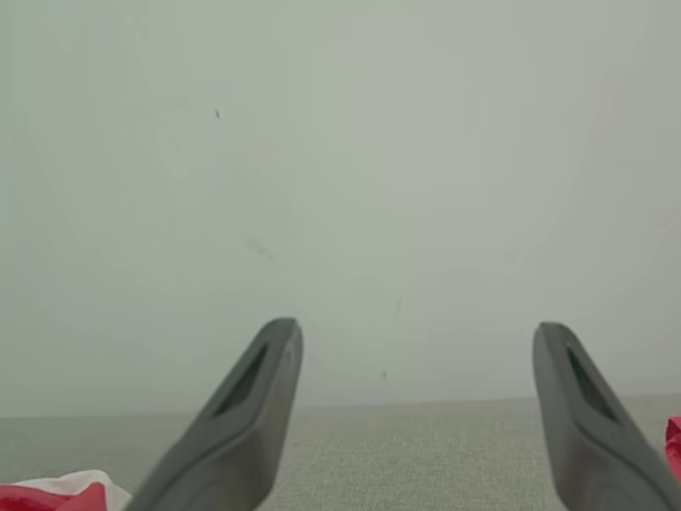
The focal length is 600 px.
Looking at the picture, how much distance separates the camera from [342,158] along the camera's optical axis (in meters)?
0.684

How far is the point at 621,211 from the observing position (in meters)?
0.633

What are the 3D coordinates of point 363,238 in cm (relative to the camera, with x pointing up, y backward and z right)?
(2.0, -70.6, 2.8)

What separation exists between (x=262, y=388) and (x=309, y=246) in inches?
24.94

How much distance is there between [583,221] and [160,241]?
509 millimetres

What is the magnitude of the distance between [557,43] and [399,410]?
41.3 centimetres

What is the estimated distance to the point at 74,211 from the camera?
777 millimetres

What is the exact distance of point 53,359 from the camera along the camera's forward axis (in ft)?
2.782

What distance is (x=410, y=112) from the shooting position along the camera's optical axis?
0.652 metres

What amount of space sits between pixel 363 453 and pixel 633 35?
19.58 inches

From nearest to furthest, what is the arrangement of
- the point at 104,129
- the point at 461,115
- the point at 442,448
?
the point at 442,448 < the point at 461,115 < the point at 104,129

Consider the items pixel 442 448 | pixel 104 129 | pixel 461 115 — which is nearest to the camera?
pixel 442 448

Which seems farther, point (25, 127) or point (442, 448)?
point (25, 127)

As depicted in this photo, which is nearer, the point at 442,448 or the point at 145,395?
the point at 442,448

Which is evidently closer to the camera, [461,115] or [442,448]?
[442,448]

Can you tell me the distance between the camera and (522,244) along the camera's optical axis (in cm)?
66.8

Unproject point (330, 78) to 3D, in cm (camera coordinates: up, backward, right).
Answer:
(19.5, -66.1, -1.0)

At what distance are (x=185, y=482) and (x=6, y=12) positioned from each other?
0.799 metres

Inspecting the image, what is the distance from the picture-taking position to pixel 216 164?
2.358 ft

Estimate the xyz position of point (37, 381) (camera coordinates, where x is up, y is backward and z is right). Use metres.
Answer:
(-0.173, -0.865, -0.409)

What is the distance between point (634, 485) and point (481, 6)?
2.036 feet

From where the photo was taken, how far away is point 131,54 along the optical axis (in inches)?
27.70

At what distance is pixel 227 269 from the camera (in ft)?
2.477
